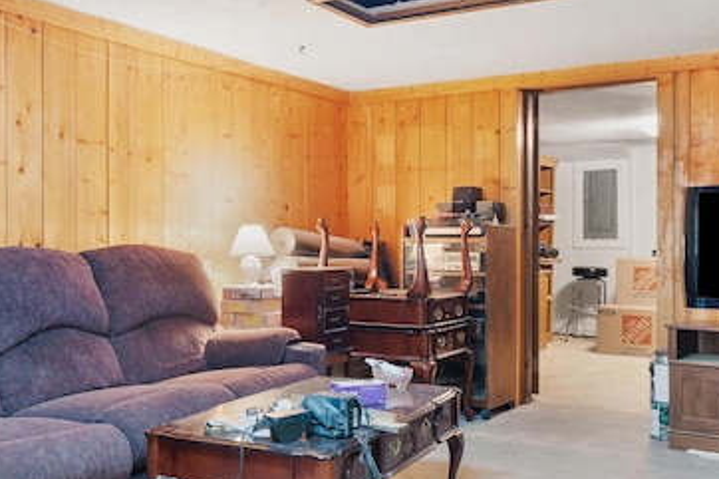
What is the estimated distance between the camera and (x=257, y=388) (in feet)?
11.3

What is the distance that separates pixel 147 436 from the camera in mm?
2657

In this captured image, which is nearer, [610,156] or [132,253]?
[132,253]

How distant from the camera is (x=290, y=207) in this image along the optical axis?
5.54 meters

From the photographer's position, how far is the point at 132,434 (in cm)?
279

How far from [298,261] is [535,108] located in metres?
2.00

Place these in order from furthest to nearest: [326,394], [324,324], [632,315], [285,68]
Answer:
1. [632,315]
2. [285,68]
3. [324,324]
4. [326,394]

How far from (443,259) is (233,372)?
219 cm

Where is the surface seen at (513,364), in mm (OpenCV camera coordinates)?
(1022, 832, 5495)

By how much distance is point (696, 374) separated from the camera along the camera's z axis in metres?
4.40

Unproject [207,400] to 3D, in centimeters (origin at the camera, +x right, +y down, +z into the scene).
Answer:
(-59, 62, 315)

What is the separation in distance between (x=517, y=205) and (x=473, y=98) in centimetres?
80

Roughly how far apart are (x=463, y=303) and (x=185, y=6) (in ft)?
8.04

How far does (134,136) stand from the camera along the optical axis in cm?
430

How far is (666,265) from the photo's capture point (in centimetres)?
499

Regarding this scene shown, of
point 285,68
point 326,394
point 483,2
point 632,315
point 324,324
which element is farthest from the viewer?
point 632,315

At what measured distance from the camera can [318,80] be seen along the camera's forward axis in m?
5.70

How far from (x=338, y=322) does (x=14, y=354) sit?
190cm

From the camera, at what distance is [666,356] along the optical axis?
15.2ft

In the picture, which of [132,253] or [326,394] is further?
[132,253]

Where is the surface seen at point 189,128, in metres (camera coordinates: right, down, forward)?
(-0.97, -0.64, 4.67)

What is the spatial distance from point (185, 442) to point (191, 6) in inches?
86.4
